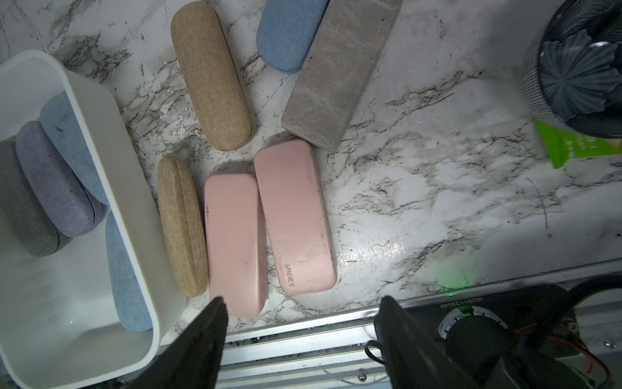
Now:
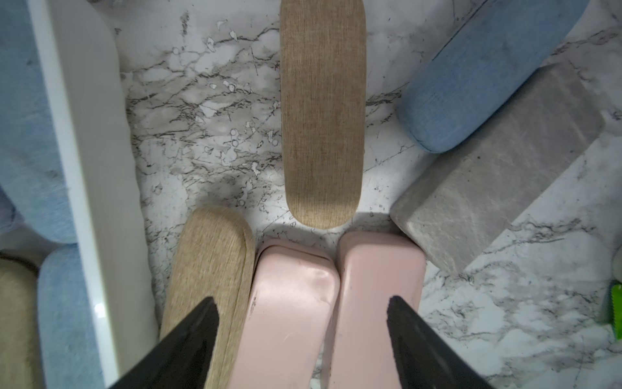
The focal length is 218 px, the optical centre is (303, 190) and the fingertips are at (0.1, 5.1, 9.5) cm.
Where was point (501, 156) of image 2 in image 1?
[327, 49]
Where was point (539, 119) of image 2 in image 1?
[345, 11]
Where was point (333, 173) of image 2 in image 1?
[220, 108]
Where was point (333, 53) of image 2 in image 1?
[197, 41]
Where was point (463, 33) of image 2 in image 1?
out of view
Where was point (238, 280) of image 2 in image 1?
[179, 188]
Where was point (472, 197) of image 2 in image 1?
[318, 86]
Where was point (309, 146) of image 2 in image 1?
[202, 98]
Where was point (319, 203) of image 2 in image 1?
[220, 131]
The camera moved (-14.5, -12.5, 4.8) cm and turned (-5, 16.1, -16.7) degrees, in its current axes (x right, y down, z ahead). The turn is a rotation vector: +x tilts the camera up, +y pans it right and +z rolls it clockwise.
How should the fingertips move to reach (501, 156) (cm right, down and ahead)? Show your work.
In image 1: (327, 49)
Lens distortion: small
Corrected for the turn = (327, 49) rotated by (5, -16.1, 16.7) degrees = (310, 28)
Parallax in x = 310 - 501 = -191 px
Pixels from centre = 310 - 303 = 7 px
Depth = (focal length × move right - pixels from centre × move ahead) / parallax = (218 × (-14.5) - 7 × 4.8) / (-191) = (-3161 - 33.6) / (-191) = -3194.6 / (-191) = 16.7 cm
Right of the camera ≈ 15.2 cm
Down from the camera ≈ -2.4 cm
Offset = (right, down, depth) - fingertips = (15.2, -2.4, 16.7) - (0.1, 5.1, 9.5) = (15.1, -7.5, 7.2) cm
If I closed now, would that point be between the fingertips? no
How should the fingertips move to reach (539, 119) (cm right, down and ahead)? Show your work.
In image 1: (345, 11)
Lens distortion: small
Corrected for the turn = (345, 11) rotated by (5, -16.1, 16.7) degrees = (339, -1)
Parallax in x = 339 - 539 = -200 px
Pixels from centre = 339 - 303 = 36 px
Depth = (focal length × move right - pixels from centre × move ahead) / parallax = (218 × (-14.5) - 36 × 4.8) / (-200) = (-3161 - 172.8) / (-200) = -3333.8 / (-200) = 16.7 cm
Right of the camera ≈ 18.1 cm
Down from the camera ≈ -5.0 cm
Offset = (right, down, depth) - fingertips = (18.1, -5.0, 16.7) - (0.1, 5.1, 9.5) = (18.0, -10.1, 7.2) cm
If I closed now, would that point be between the fingertips? no
